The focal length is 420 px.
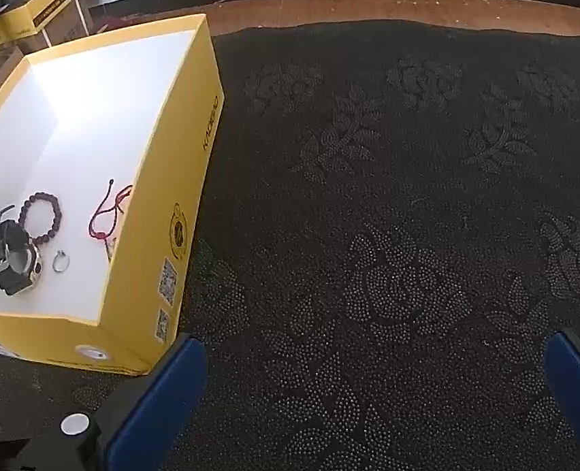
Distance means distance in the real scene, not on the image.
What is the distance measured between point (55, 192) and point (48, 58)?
15.4 centimetres

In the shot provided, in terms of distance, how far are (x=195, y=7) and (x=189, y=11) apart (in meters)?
0.029

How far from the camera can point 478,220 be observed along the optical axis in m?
0.323

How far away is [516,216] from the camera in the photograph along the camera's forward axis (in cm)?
32.1

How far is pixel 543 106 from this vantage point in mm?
392

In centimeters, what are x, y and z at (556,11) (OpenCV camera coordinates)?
(111.3, -98.5, 134.4)

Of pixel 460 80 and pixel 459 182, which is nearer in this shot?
pixel 459 182

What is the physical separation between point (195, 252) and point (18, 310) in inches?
7.40

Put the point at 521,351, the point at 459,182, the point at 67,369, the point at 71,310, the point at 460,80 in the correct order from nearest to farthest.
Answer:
1. the point at 521,351
2. the point at 67,369
3. the point at 71,310
4. the point at 459,182
5. the point at 460,80

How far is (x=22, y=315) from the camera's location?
0.672 feet

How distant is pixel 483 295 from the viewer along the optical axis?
28.7 cm

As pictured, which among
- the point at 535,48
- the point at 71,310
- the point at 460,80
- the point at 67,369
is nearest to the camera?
the point at 67,369

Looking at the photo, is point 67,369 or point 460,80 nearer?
point 67,369

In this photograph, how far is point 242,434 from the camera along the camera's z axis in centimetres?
25.8

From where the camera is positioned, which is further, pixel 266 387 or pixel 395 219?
pixel 395 219

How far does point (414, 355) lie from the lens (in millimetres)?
272

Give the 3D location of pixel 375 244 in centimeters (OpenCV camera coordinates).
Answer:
(6.7, 0.7, 32.4)

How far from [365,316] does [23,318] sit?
23.0 centimetres

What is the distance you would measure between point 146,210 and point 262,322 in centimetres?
11.4

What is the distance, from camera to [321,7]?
141.9cm

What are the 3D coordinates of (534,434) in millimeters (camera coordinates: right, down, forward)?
(158, 140, 224)

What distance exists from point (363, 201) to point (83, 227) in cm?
26.4

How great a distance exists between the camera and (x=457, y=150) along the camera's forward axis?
36.9cm
